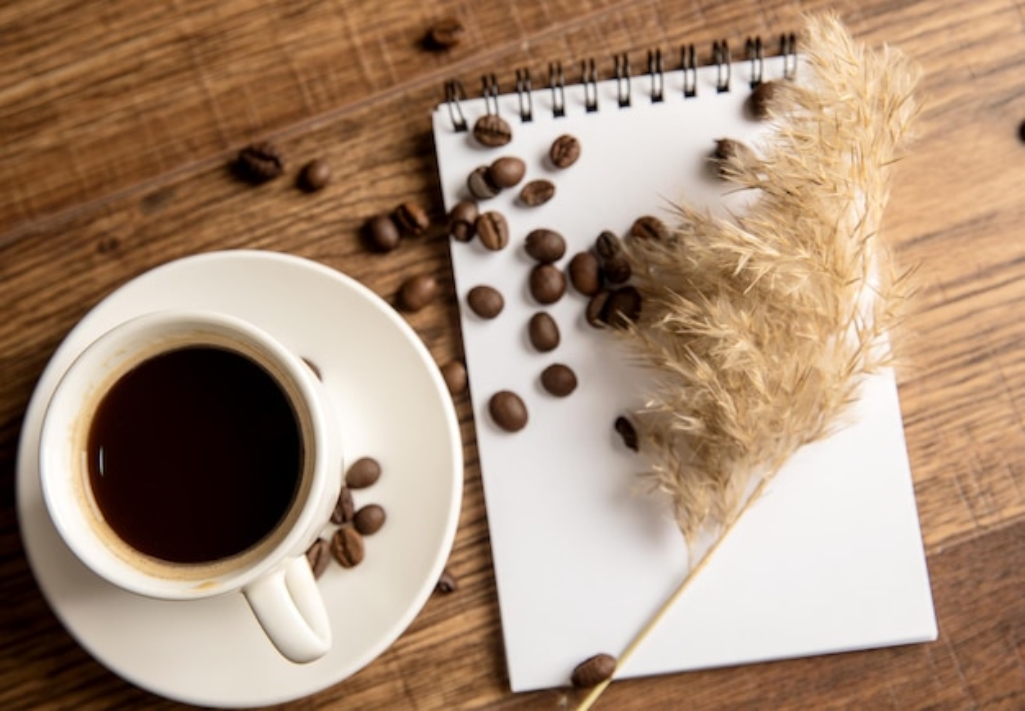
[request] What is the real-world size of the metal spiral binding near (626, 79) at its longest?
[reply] 9.6 centimetres.
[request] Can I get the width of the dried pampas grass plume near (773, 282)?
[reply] 7.0 centimetres.
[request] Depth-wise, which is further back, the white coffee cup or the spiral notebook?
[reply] The spiral notebook.
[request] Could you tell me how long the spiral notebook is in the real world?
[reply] 16.9 centimetres.
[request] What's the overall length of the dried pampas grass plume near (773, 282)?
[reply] 13.1 centimetres.
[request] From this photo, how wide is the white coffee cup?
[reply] 6.8 centimetres.
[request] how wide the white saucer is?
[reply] 11.2 centimetres.
